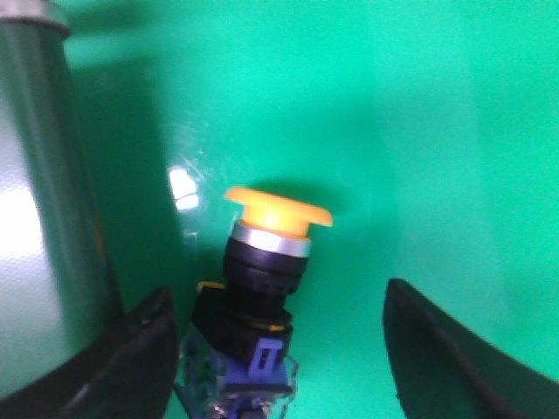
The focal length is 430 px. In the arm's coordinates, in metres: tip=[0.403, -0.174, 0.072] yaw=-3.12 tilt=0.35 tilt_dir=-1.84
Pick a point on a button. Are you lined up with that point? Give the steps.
Button: pixel (262, 262)
Spot straight below the gripper: (279, 296)
Gap right in the picture ≈ -0.006 m
Gap up in the picture ≈ 0.011 m
Picture right, in the arm's axes = (cos(yaw), sin(yaw)) = (cos(-3.12), sin(-3.12)) = (-1.000, -0.022)
Picture up, in the arm's axes = (-sin(yaw), cos(yaw)) = (0.022, -1.000)
Move = gap right * picture right + gap up * picture up = -0.006 * (-1.000, -0.022) + 0.011 * (0.022, -1.000) = (0.006, -0.011) m
Goal = tip + move = (0.403, -0.174) + (0.006, -0.011) = (0.409, -0.185) m
Length of the move = sqrt(0.006^2 + (-0.011)^2) = 0.013 m
Lined up (within 0.02 m)? 0.013 < 0.02, so yes
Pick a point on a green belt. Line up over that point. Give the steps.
Green belt: pixel (438, 131)
Spot straight below the gripper: (279, 296)
Gap right in the picture ≈ 0.069 m
Gap up in the picture ≈ 0.057 m
Picture right, in the arm's axes = (cos(yaw), sin(yaw)) = (cos(-3.12), sin(-3.12)) = (-1.000, -0.022)
Picture up, in the arm's axes = (-sin(yaw), cos(yaw)) = (0.022, -1.000)
Move = gap right * picture right + gap up * picture up = 0.069 * (-1.000, -0.022) + 0.057 * (0.022, -1.000) = (-0.068, -0.059) m
Goal = tip + move = (0.403, -0.174) + (-0.068, -0.059) = (0.335, -0.233) m
Length of the move = sqrt((-0.068)^2 + (-0.059)^2) = 0.090 m
Lined up before moving (within 0.02 m)? 0.090 >= 0.02, so no
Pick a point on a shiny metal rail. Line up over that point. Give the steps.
Shiny metal rail: pixel (34, 218)
Spot straight below the gripper: (279, 296)
Gap right in the picture ≈ -0.059 m
Gap up in the picture ≈ 0.028 m
Picture right, in the arm's axes = (cos(yaw), sin(yaw)) = (cos(-3.12), sin(-3.12)) = (-1.000, -0.022)
Picture up, in the arm's axes = (-sin(yaw), cos(yaw)) = (0.022, -1.000)
Move = gap right * picture right + gap up * picture up = -0.059 * (-1.000, -0.022) + 0.028 * (0.022, -1.000) = (0.060, -0.027) m
Goal = tip + move = (0.403, -0.174) + (0.060, -0.027) = (0.463, -0.201) m
Length of the move = sqrt(0.060^2 + (-0.027)^2) = 0.066 m
Lined up before moving (within 0.02 m)? 0.066 >= 0.02, so no
